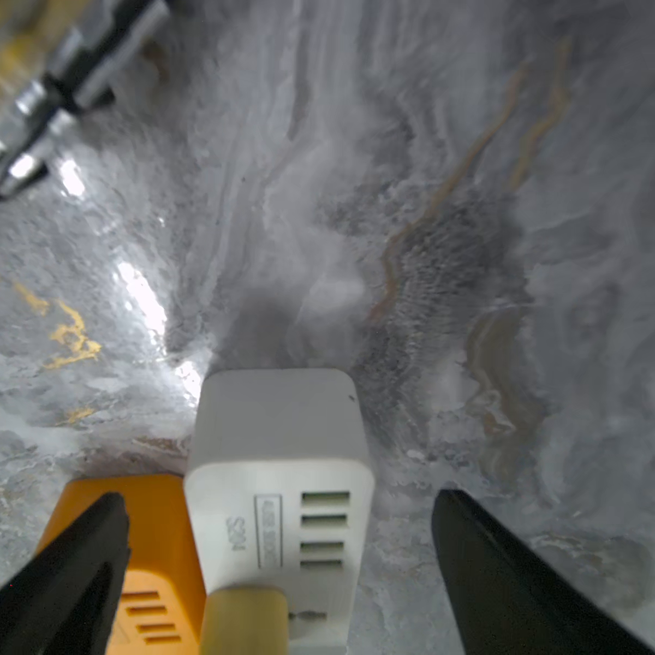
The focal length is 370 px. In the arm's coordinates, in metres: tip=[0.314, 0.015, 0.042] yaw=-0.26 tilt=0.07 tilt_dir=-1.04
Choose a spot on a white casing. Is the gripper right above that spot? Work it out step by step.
White casing: pixel (279, 444)
Where the gripper would land: (284, 510)
Error right in the image ≈ -0.001 m
Error up in the image ≈ 0.018 m
Image right, in the arm's axes = (cos(yaw), sin(yaw)) = (cos(-0.26), sin(-0.26)) = (0.966, -0.257)
Image up, in the arm's axes = (-sin(yaw), cos(yaw)) = (0.257, 0.966)
Move = error right * image right + error up * image up = -0.001 * (0.966, -0.257) + 0.018 * (0.257, 0.966) = (0.004, 0.018) m
New position = tip + move = (0.314, 0.015) + (0.004, 0.018) = (0.318, 0.033) m
Distance to move = sqrt(0.004^2 + 0.018^2) = 0.018 m
Lined up (within 0.02 m)? 0.018 < 0.02, so yes
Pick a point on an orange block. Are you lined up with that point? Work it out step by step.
Orange block: pixel (162, 592)
Where the gripper would land: (284, 510)
Error right in the image ≈ -0.038 m
Error up in the image ≈ -0.038 m
Image right, in the arm's axes = (cos(yaw), sin(yaw)) = (cos(-0.26), sin(-0.26)) = (0.966, -0.257)
Image up, in the arm's axes = (-sin(yaw), cos(yaw)) = (0.257, 0.966)
Move = error right * image right + error up * image up = -0.038 * (0.966, -0.257) + (-0.038) * (0.257, 0.966) = (-0.046, -0.027) m
New position = tip + move = (0.314, 0.015) + (-0.046, -0.027) = (0.268, -0.012) m
Distance to move = sqrt((-0.046)^2 + (-0.027)^2) = 0.053 m
Lined up (within 0.02 m)? 0.053 >= 0.02, so no
